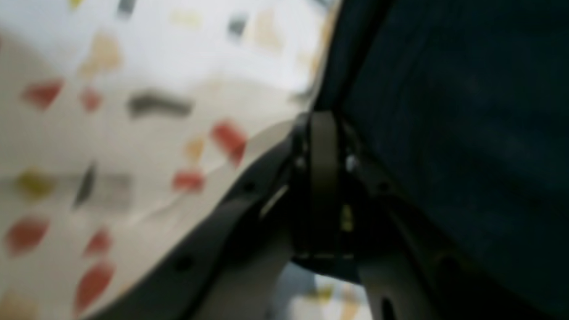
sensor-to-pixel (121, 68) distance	4.3 inches
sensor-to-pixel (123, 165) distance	4.4 inches
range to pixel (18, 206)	4.3 inches
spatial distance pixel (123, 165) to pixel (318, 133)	2.5 inches
